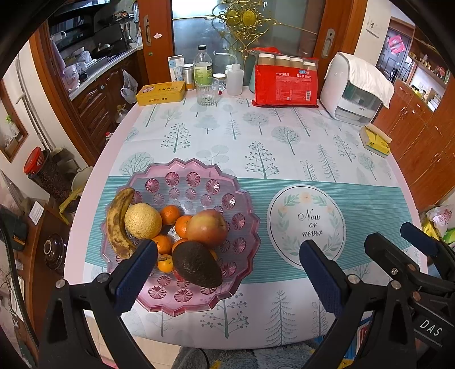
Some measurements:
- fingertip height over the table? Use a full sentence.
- The fingertips are 20 cm off the table.
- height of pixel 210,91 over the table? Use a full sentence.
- Measured up from the table, pixel 210,91 is at 5 cm.
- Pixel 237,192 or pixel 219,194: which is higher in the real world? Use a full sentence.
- Of pixel 237,192 and pixel 219,194, pixel 237,192 is higher.
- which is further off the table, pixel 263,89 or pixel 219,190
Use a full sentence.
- The one that's higher is pixel 263,89.
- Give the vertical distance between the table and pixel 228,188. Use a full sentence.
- Relative to the table, the height of pixel 228,188 is 6 cm.
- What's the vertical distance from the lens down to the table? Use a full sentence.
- The camera is 33 cm above the table.
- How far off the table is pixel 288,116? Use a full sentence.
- Relative to the table, the height of pixel 288,116 is 0 cm.
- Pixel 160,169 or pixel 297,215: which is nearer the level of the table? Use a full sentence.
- Of pixel 160,169 and pixel 297,215, pixel 297,215 is lower.
